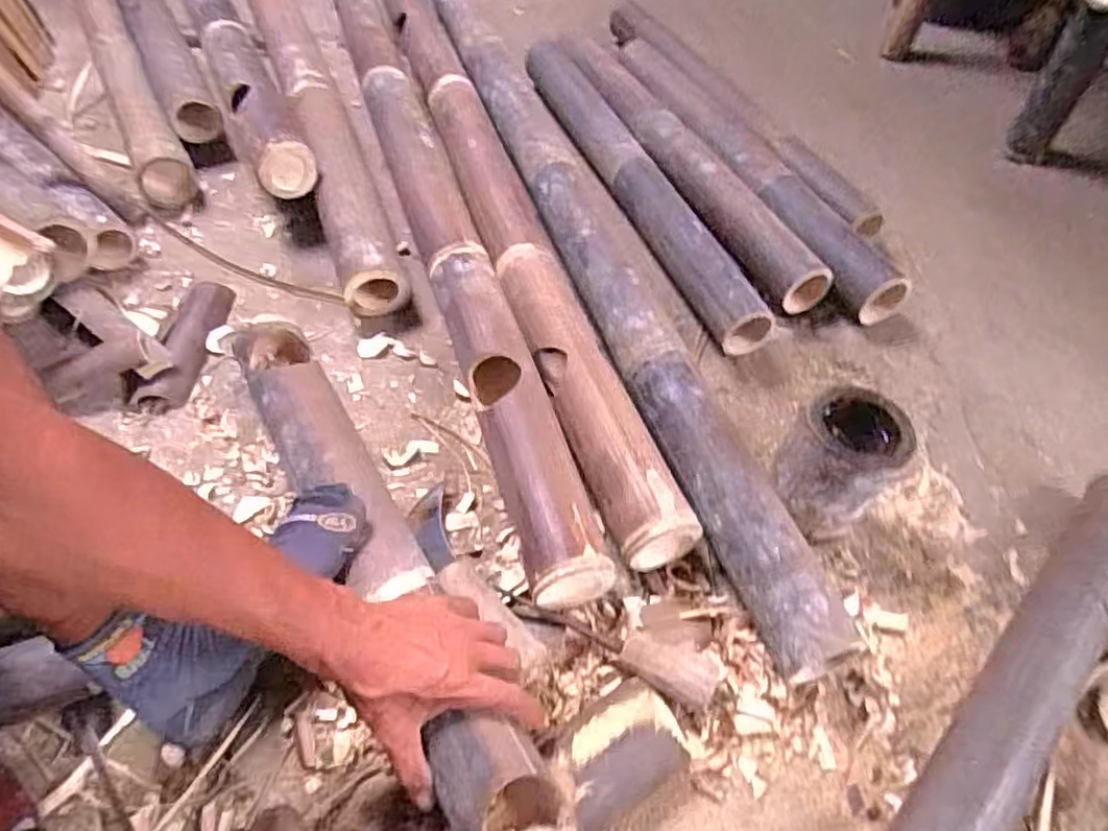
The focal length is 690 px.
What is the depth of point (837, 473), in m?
0.623
